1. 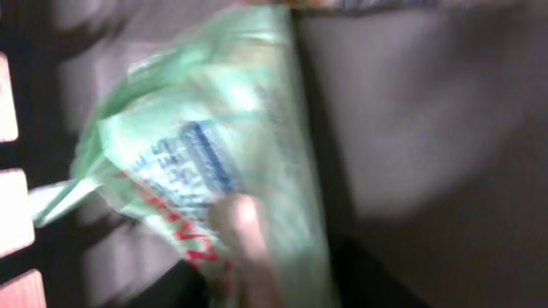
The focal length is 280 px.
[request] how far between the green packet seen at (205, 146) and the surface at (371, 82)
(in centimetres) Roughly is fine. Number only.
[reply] 5
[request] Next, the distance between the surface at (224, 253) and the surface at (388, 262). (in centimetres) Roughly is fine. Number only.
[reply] 6
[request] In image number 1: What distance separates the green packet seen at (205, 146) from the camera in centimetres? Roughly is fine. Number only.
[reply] 7
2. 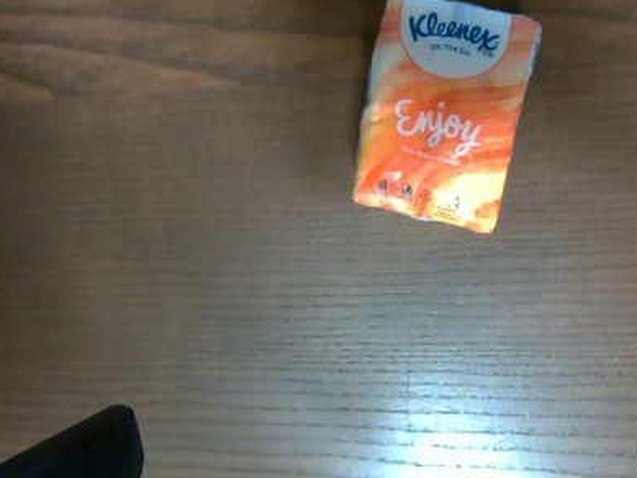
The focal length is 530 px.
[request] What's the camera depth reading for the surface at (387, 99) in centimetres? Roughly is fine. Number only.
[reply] 18
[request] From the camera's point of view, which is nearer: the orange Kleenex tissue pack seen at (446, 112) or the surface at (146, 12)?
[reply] orange Kleenex tissue pack seen at (446, 112)
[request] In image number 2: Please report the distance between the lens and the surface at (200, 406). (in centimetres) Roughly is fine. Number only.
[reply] 24
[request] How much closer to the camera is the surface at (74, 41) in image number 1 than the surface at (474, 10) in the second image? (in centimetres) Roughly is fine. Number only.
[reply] 7
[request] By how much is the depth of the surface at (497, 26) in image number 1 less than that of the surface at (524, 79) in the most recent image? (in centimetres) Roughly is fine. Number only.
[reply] 9
